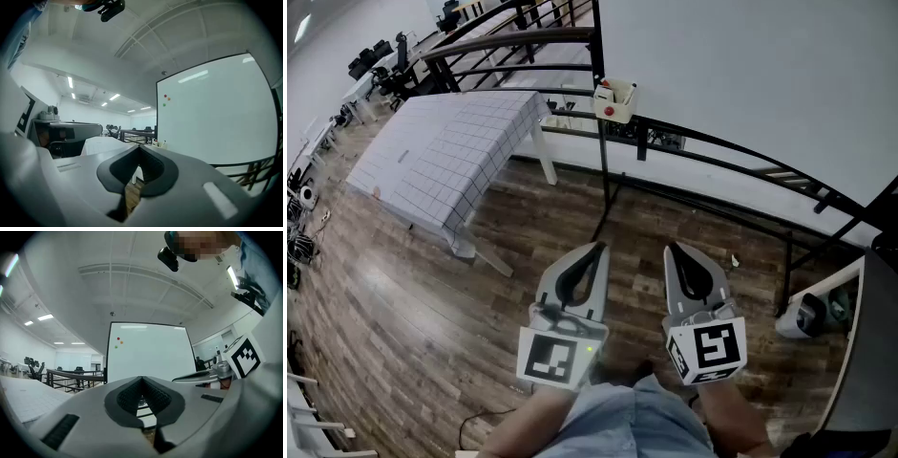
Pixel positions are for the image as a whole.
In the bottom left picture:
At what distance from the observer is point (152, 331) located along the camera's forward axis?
85.7cm

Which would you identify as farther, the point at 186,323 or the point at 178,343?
the point at 186,323

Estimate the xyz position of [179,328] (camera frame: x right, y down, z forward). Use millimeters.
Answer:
(612, -263, 986)

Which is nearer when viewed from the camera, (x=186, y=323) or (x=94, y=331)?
(x=94, y=331)

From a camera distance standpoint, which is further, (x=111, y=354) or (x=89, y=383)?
(x=89, y=383)

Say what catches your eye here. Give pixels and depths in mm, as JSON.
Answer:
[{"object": "whiteboard", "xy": [145, 351], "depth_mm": 752}]

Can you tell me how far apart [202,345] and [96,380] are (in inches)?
219.98

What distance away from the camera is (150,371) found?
0.685 metres

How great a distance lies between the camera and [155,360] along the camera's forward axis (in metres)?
0.735

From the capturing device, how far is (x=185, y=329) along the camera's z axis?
101.7 cm

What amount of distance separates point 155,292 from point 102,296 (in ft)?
6.399

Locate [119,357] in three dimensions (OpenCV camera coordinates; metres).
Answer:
(-0.236, 0.128, 0.675)

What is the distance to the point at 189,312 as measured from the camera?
2962mm

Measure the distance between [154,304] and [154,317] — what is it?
794mm

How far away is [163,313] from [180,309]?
90.4 centimetres

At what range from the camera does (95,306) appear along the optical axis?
7.229ft

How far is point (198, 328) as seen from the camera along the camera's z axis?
3.286m

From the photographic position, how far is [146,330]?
0.846 meters
